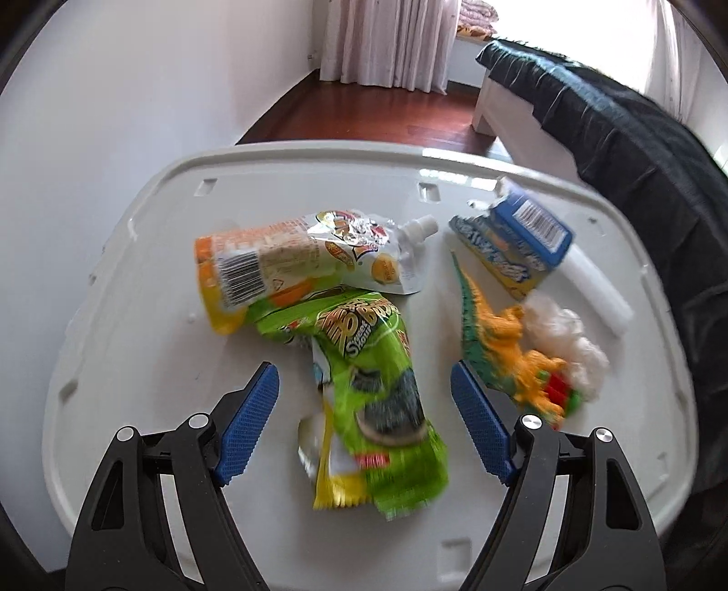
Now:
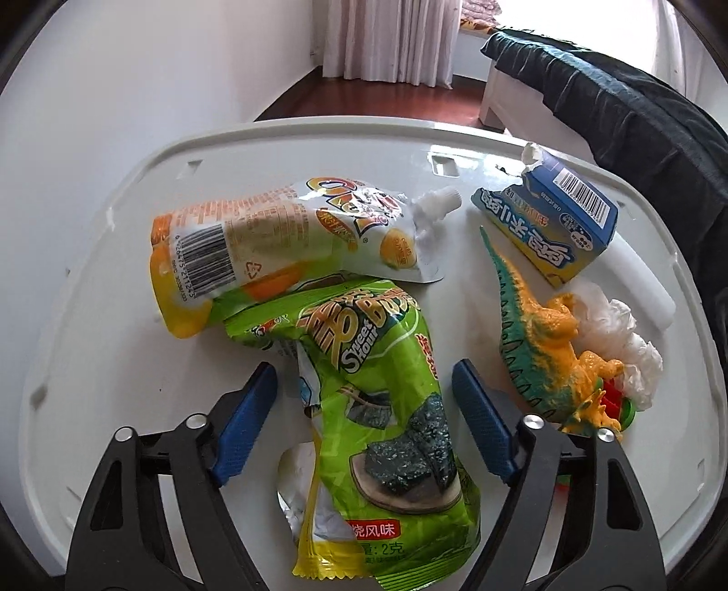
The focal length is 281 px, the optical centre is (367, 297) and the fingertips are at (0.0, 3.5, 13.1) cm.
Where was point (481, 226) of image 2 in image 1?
[452, 250]
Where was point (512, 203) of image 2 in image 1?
[481, 230]
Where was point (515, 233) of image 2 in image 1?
[483, 254]
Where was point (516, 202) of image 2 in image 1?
[484, 229]
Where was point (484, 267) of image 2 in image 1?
[454, 282]
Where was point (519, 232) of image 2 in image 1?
[486, 253]
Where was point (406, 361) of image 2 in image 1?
[390, 347]
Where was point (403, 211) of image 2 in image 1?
[390, 237]
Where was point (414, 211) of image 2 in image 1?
[399, 236]
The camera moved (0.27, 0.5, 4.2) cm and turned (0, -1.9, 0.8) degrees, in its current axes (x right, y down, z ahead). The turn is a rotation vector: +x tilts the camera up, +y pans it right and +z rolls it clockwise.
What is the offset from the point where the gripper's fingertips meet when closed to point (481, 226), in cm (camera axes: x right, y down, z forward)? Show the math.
Same point in image 1: (452, 250)
Lens distortion: too large to triangulate
Depth: about 15.1 cm
Right of the camera: about 6.7 cm
Down from the camera: about -4.1 cm
Offset = (right, down, depth) - fingertips = (6.7, -4.1, 15.1) - (0.0, 3.5, 13.1) = (6.7, -7.6, 2.0) cm
If I closed now, would that point be between the fingertips? no
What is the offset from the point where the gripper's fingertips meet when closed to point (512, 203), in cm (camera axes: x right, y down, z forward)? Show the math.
Same point in image 1: (481, 230)
Lens distortion: too large to triangulate
Depth: about 14.2 cm
Right of the camera: about 8.5 cm
Down from the camera: about -5.5 cm
Offset = (right, down, depth) - fingertips = (8.5, -5.5, 14.2) - (0.0, 3.5, 13.1) = (8.5, -9.0, 1.1) cm
If I closed now, would that point be between the fingertips? no
